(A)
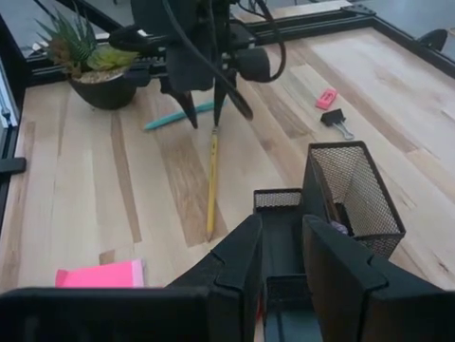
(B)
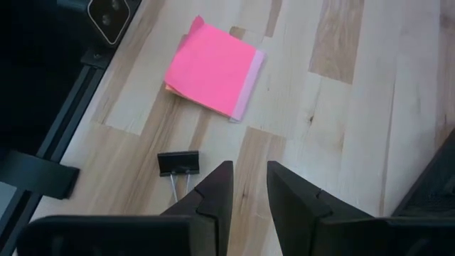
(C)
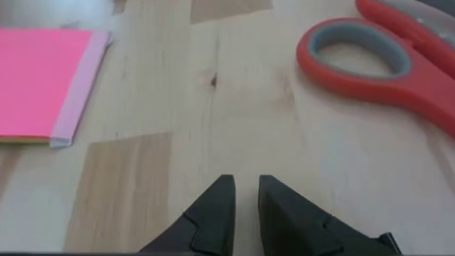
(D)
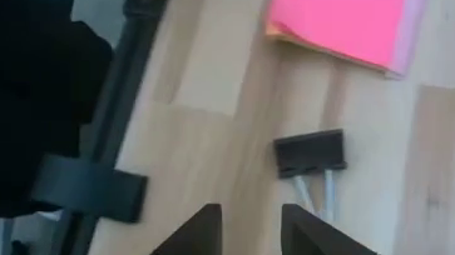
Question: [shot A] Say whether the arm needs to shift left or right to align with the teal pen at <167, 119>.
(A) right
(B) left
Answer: B

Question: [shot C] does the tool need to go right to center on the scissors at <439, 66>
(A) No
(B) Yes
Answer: B

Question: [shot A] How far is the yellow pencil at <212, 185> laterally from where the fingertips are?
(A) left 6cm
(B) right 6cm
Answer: A

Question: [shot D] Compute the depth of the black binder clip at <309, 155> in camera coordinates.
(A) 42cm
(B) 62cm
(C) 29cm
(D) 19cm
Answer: D

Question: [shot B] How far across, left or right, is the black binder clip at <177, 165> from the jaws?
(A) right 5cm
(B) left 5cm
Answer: B

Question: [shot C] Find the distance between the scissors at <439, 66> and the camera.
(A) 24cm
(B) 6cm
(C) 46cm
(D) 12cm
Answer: D

